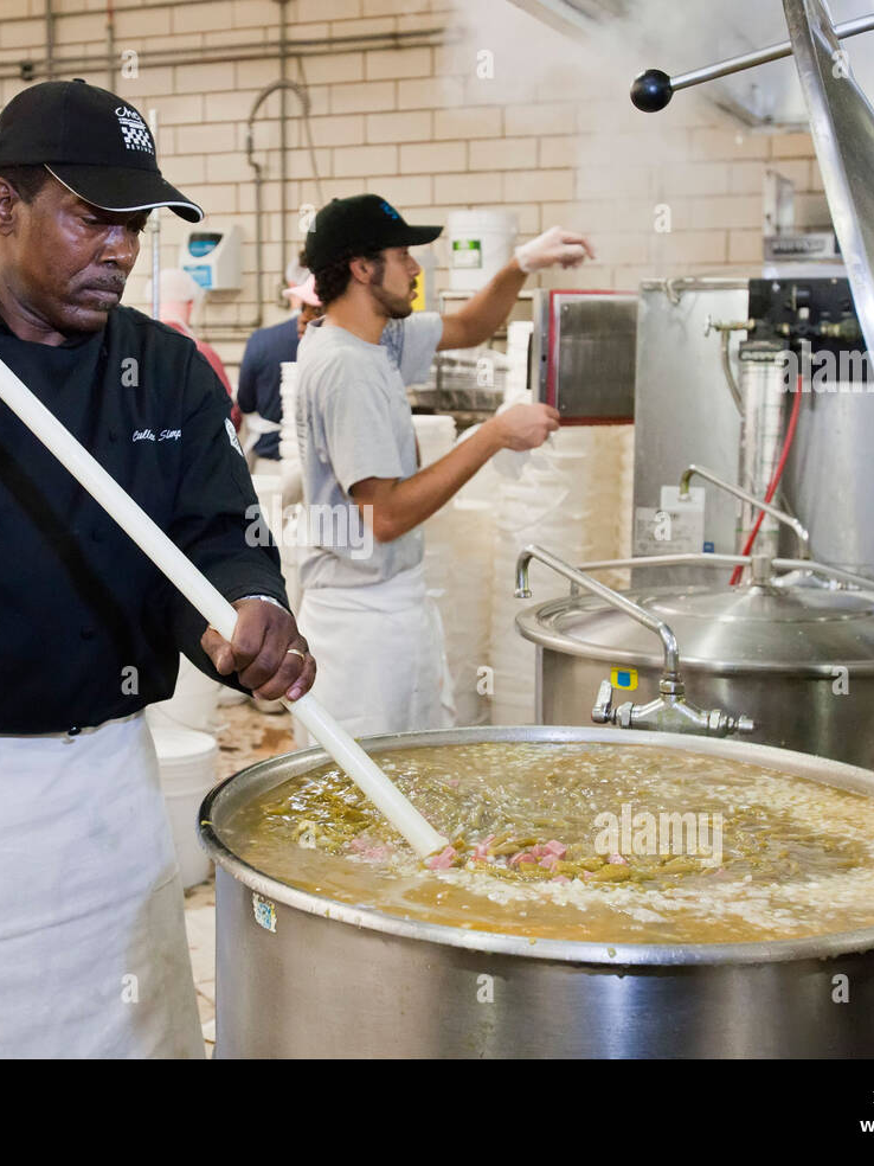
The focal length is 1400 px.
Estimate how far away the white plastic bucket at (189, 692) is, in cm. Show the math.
Opposite edges: (184, 657), (184, 729)
Real span ≈ 24.5 cm
Span in the image = 729 - 657 = 72 px
Distance from the camera = focal length × real span / span in the image = 1400 × 24.5 / 72 = 476.4 cm
